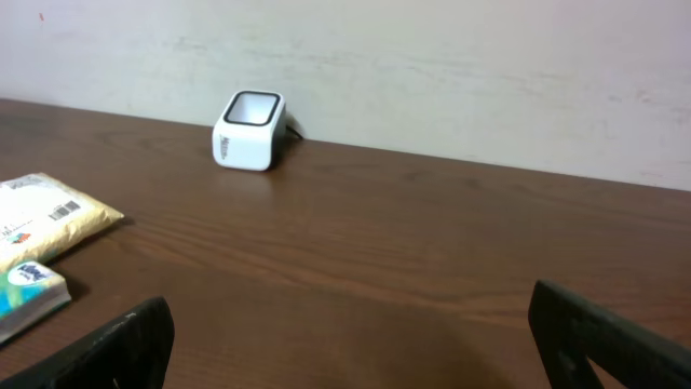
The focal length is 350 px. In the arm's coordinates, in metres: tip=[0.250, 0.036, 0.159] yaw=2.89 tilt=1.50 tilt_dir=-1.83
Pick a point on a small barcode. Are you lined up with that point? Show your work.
Small barcode: at (70, 206)
Where the gripper would land if lowered straight down: below the image
Error right in the image ~ -0.268 m
Error up in the image ~ 0.231 m
Image right, in the arm's axes = (cos(yaw), sin(yaw)) = (cos(2.89), sin(2.89)) = (-0.969, 0.249)
Image up, in the arm's axes = (-sin(yaw), cos(yaw)) = (-0.249, -0.969)
Move = error right * image right + error up * image up = -0.268 * (-0.969, 0.249) + 0.231 * (-0.249, -0.969) = (0.202, -0.291) m
Target = tip + move = (0.250, 0.036) + (0.202, -0.291) = (0.452, -0.255) m
Length of the move = sqrt(0.202**2 + (-0.291)**2) = 0.354 m
Lined up (within 0.02 m)? 0.354 >= 0.02, so no
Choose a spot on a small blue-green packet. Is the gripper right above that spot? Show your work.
Small blue-green packet: at (35, 292)
Where the gripper would land if lowered straight down: below the image
Error right in the image ~ -0.227 m
Error up in the image ~ 0.128 m
Image right, in the arm's axes = (cos(yaw), sin(yaw)) = (cos(2.89), sin(2.89)) = (-0.969, 0.249)
Image up, in the arm's axes = (-sin(yaw), cos(yaw)) = (-0.249, -0.969)
Move = error right * image right + error up * image up = -0.227 * (-0.969, 0.249) + 0.128 * (-0.249, -0.969) = (0.188, -0.181) m
Target = tip + move = (0.250, 0.036) + (0.188, -0.181) = (0.438, -0.145) m
Length of the move = sqrt(0.188**2 + (-0.181)**2) = 0.261 m
Lined up (within 0.02 m)? 0.261 >= 0.02, so no
